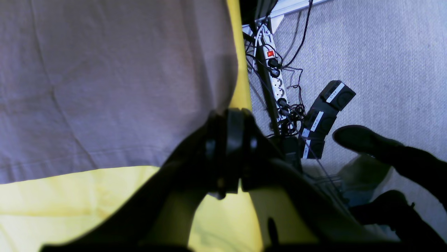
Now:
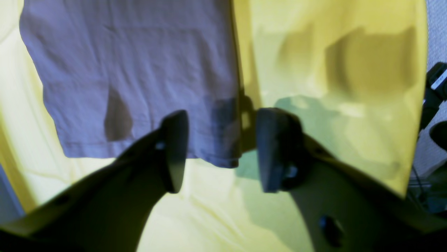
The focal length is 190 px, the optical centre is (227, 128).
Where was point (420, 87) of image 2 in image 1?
[249, 89]
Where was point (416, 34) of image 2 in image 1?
[237, 55]
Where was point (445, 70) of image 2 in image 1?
[333, 88]
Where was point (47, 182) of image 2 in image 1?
out of view
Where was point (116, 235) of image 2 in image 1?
on the gripper
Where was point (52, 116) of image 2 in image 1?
out of view
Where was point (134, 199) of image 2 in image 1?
on the gripper
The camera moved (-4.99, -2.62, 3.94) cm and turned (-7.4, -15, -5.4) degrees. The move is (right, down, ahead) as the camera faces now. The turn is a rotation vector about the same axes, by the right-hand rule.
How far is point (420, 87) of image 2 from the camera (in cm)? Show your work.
Match in image 1: (249, 89)
Lens distortion: small
With the camera's turn undone = (249, 89) rotated by (7.4, 15, 5.4) degrees = (309, 64)
Parallax in x = 309 - 420 = -111 px
Pixels from centre = 309 - 227 = 82 px
Depth = (focal length × move right - pixels from centre × move ahead) / parallax = (190 × (-4.99) - 82 × 3.94) / (-111) = (-948.1 - 323.08) / (-111) = -1271.18 / (-111) = 11.5 cm
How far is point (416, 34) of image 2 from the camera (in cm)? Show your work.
Match in image 1: (237, 55)
Lens distortion: too large to triangulate
Depth by eye ≈ 10.4 cm
